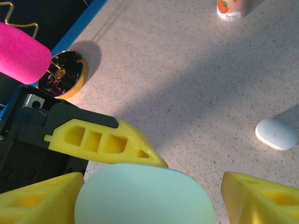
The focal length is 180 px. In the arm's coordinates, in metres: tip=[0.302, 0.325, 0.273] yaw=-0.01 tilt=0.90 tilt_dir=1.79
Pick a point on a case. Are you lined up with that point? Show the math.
Case: at (145, 188)
Going straight down, the gripper lands at: (152, 181)
Error right in the picture ≈ 0.002 m
Error up in the picture ≈ -0.004 m
Picture right, in the arm's axes = (cos(yaw), sin(yaw)) = (cos(-0.01), sin(-0.01)) = (1.000, -0.010)
Picture up, in the arm's axes = (-sin(yaw), cos(yaw)) = (0.010, 1.000)
Move = error right × picture right + error up × picture up = 0.002 × (1.000, -0.010) + (-0.004) × (0.010, 1.000) = (0.002, -0.004) m
Target = tip + move = (0.302, 0.325) + (0.002, -0.004) = (0.304, 0.321) m
Distance to move = √(0.002² + (-0.004)²) = 0.004 m
Lined up (within 0.02 m)? 0.004 < 0.02, so yes
